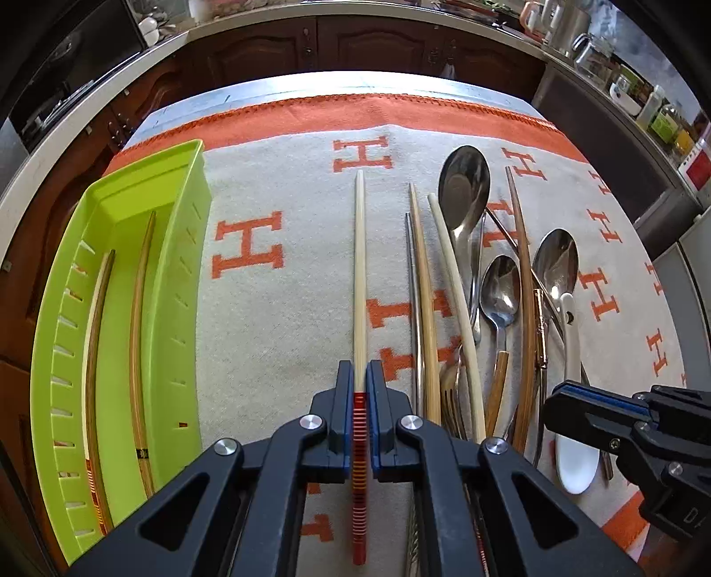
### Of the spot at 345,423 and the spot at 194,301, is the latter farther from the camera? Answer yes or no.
yes

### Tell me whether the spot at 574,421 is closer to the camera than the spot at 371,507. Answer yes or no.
yes

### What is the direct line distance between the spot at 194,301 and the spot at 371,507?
about 14.4 centimetres

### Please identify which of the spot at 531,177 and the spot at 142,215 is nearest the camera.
the spot at 142,215

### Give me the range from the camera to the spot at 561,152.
about 25.2 centimetres

